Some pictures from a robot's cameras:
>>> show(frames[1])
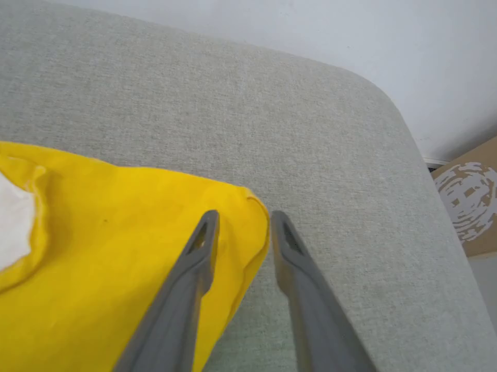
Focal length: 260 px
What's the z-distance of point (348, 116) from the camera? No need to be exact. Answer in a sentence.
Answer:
The depth of point (348, 116) is 251 mm.
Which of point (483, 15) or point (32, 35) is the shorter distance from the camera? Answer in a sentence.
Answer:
Of point (483, 15) and point (32, 35), the one in front from the camera's view is point (32, 35).
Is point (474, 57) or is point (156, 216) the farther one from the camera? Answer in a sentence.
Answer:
Between point (474, 57) and point (156, 216), the greater distance from the camera belongs to point (474, 57).
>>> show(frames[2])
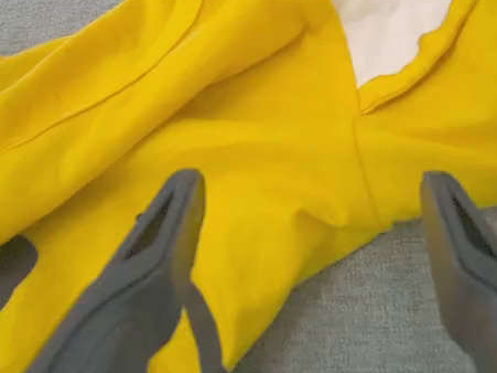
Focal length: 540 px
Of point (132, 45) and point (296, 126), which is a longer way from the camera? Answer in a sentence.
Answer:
Looking at point (132, 45) and point (296, 126), the one further back is point (132, 45).
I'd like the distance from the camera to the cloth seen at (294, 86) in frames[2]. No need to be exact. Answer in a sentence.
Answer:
The photo places the cloth seen at (294, 86) in frames[2] at a depth of 172 mm.
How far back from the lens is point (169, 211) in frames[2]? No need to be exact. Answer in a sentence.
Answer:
The camera is separated from point (169, 211) in frames[2] by 94 mm.
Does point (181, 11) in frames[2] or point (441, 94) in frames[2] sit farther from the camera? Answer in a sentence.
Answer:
Of point (181, 11) in frames[2] and point (441, 94) in frames[2], the one sitting further away is point (181, 11) in frames[2].
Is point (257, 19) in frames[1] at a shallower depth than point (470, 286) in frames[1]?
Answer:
no
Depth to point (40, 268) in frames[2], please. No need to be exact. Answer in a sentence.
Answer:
Seen from the camera, point (40, 268) in frames[2] lies at a depth of 181 mm.
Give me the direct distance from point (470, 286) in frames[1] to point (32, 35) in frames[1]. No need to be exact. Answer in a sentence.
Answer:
Point (470, 286) in frames[1] and point (32, 35) in frames[1] sit about 390 mm from each other.
